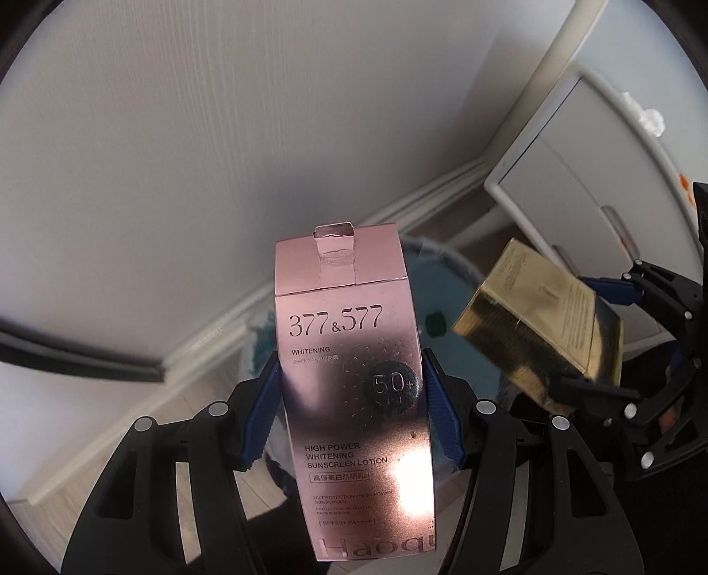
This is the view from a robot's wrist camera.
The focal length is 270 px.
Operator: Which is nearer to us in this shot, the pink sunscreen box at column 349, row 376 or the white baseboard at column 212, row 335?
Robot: The pink sunscreen box
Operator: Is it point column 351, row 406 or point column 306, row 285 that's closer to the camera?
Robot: Point column 351, row 406
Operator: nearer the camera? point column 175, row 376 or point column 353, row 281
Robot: Point column 353, row 281
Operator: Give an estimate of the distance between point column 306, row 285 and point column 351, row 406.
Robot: 0.06 m
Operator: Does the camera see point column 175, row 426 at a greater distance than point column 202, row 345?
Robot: No
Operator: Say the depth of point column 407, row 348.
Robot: 0.11 m
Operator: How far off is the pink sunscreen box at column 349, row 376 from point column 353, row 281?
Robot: 0.04 m
